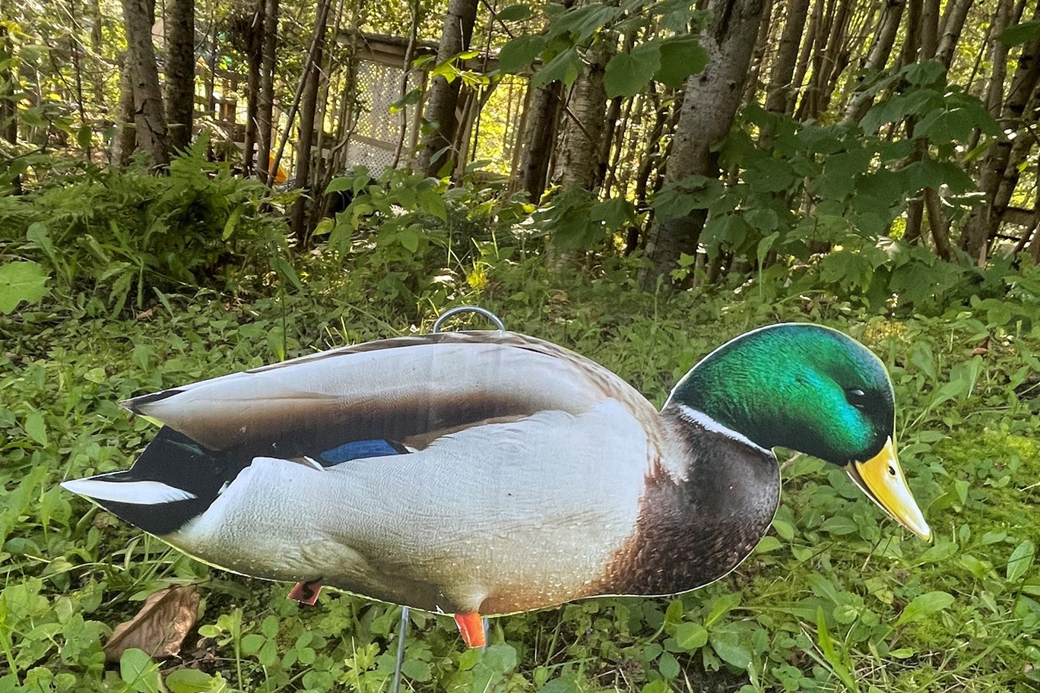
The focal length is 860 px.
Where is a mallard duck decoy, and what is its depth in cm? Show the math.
Pixel: (502, 466)
Edges: (64, 485), (892, 443)
Apparent size = sqrt((892 - 64)^2 + (485 - 443)^2) = 829 px
Actual size: about 54.0 cm
Depth = focal length * actual size / apparent size = 860 * 54.0 / 829 = 56.0 cm
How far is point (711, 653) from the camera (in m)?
0.609
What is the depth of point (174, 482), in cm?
57.1
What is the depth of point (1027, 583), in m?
0.644
